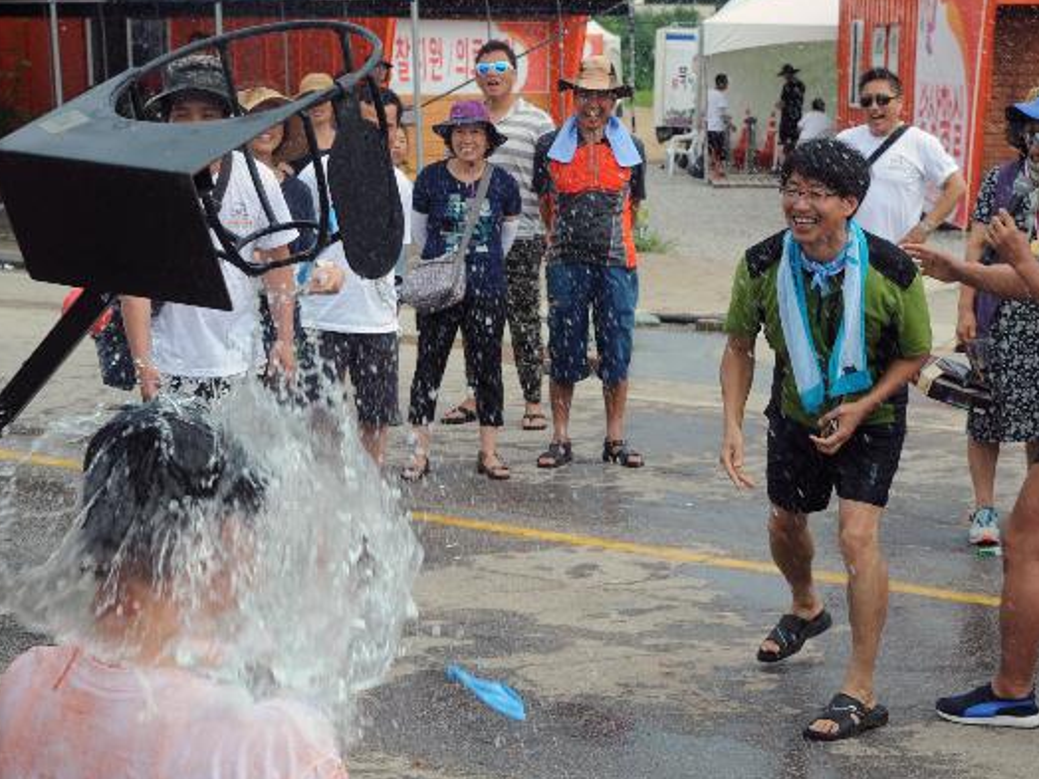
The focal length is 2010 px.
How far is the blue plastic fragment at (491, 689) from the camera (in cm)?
660.4
